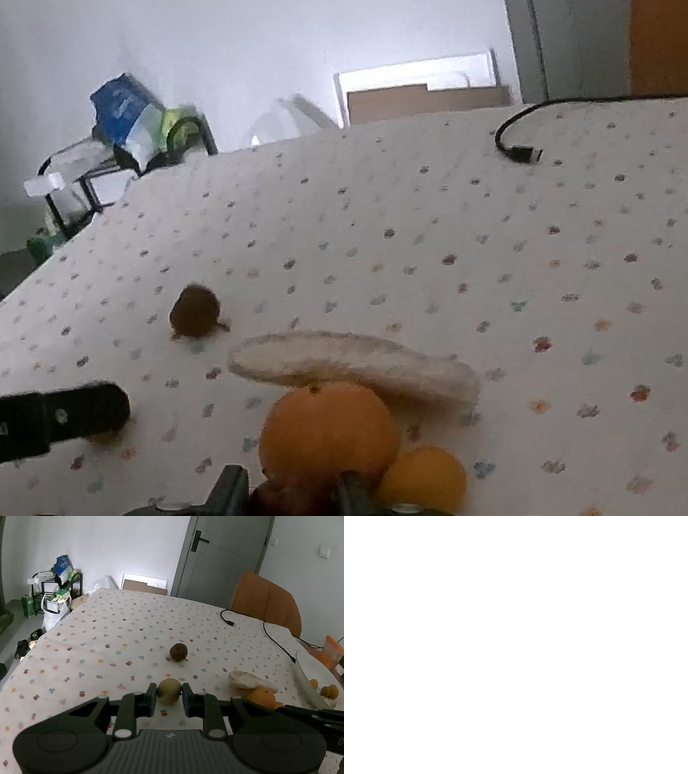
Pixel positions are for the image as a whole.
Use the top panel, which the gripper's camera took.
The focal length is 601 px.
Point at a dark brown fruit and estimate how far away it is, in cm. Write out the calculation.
Position in the image: (193, 312)
Edges: (185, 335), (209, 289)
Apparent size = √((209 − 185)² + (335 − 289)²) = 52 px
Actual size ≈ 2.5 cm
Depth = focal length × actual size ÷ apparent size = 601 × 2.5 ÷ 52 = 28.9 cm
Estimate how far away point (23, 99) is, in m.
2.008
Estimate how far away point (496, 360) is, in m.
0.217
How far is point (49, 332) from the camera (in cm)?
34.8
